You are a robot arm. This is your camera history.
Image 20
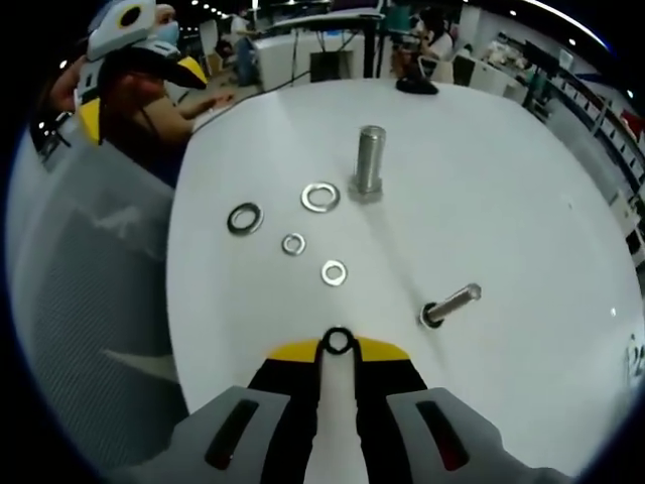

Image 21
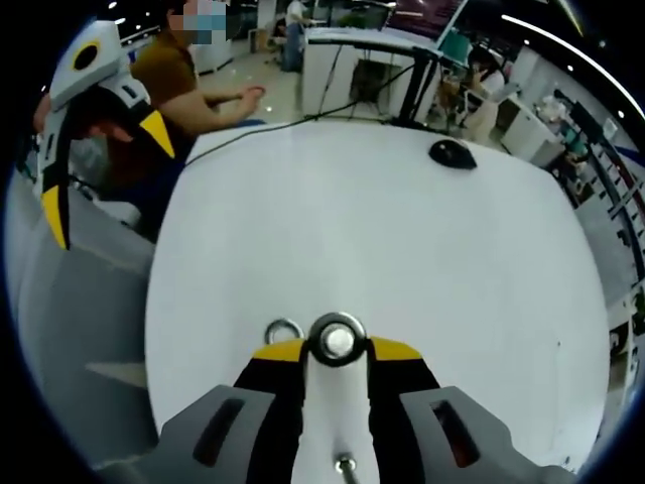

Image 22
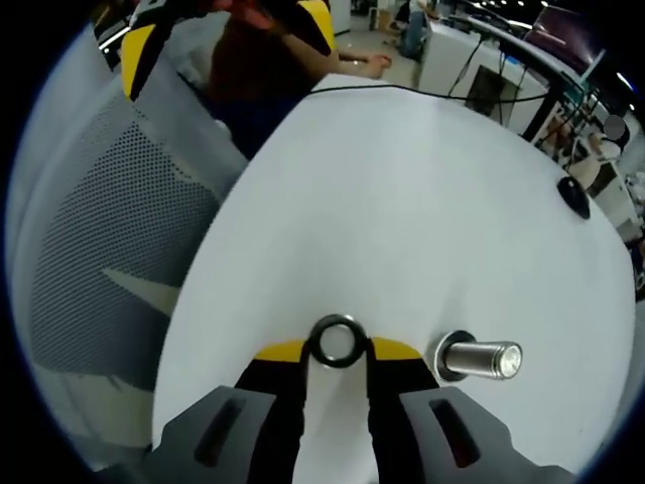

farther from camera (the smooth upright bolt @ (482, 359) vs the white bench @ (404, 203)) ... The white bench.
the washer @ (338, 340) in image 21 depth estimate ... 5.0 inches.
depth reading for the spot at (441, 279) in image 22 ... 5.6 inches.
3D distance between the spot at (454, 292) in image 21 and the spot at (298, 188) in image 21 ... 9.0 inches.
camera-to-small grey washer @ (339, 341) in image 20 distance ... 5.1 inches.
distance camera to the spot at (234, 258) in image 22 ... 6.0 inches.
